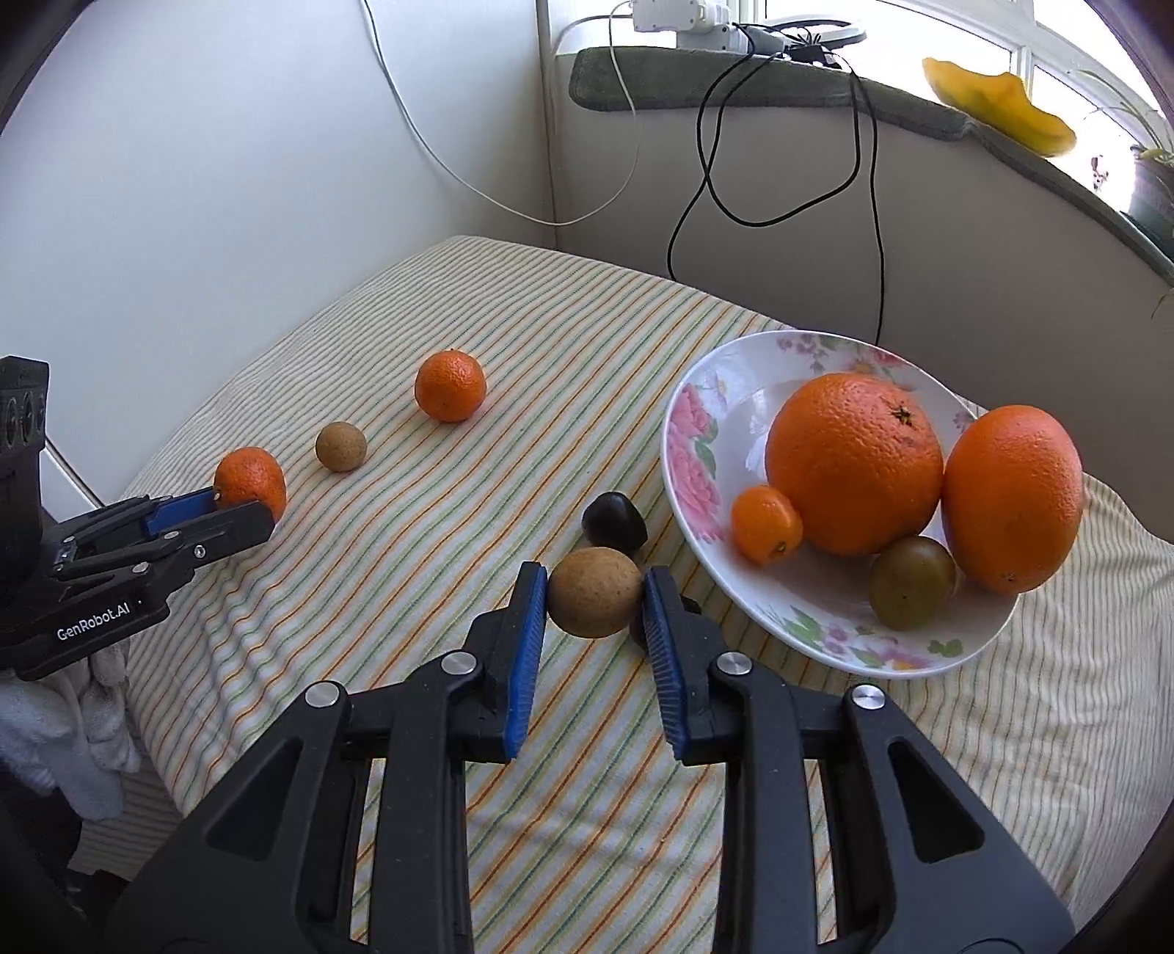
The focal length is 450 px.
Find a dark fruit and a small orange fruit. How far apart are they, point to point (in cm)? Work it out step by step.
Dark fruit: at (613, 525), depth ~ 16.1 cm
Small orange fruit: at (450, 382), depth ~ 20.7 cm
Gap in the image plane ~ 9.7 cm
Depth gap = 20.7 - 16.1 = 4.6 cm
Straight-line distance = sqrt(gap in the image plane**2 + depth gap**2) = sqrt(9.7**2 + 4.6**2) = 10.7 cm
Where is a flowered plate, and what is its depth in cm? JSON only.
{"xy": [813, 597], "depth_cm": 13.8}
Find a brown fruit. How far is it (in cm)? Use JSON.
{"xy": [340, 445], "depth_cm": 19.5}
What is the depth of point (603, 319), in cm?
27.6
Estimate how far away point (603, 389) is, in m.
0.233
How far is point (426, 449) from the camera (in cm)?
21.6
